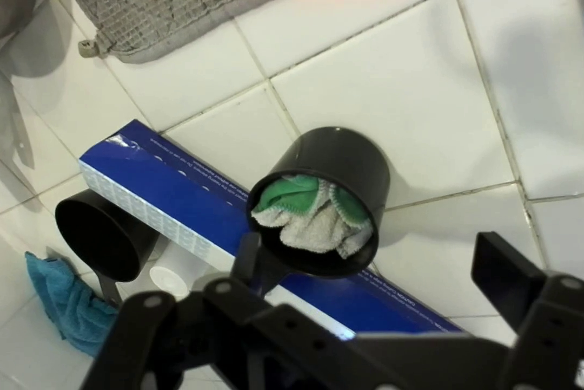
**Question:** What is the depth of the black cup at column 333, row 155 relative to the blue cloth at column 79, row 312, as seen from the camera: farther or closer?
**Answer:** closer

**Question:** In the photo, is the blue box at column 139, row 169 right or left of the black cup?
**Answer:** left

**Question:** Is the black cup thinner than 4 cm in width? True or false?
**Answer:** false

**Question:** Answer right or left: where is the blue cloth at column 79, row 312 relative to the black cup in the photo?
**Answer:** left

**Question:** Looking from the black cup in the image, is the blue cloth at column 79, row 312 up or down?
**Answer:** down

